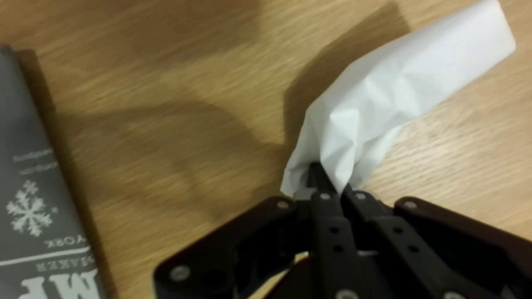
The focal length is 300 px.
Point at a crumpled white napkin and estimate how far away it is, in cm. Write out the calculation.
Position in the image: (387, 89)
Opposite edges: (357, 59), (411, 120)
Size in the image = √((411 - 357)² + (120 - 59)²) = 81 px
Physical size ≈ 3.6 cm
Depth = focal length × physical size / size in the image = 300 × 3.6 / 81 = 13.3 cm
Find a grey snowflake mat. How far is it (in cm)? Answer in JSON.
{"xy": [38, 199], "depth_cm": 15.3}
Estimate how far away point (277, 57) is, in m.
0.16
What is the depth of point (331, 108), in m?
0.13
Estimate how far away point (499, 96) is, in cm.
16.7
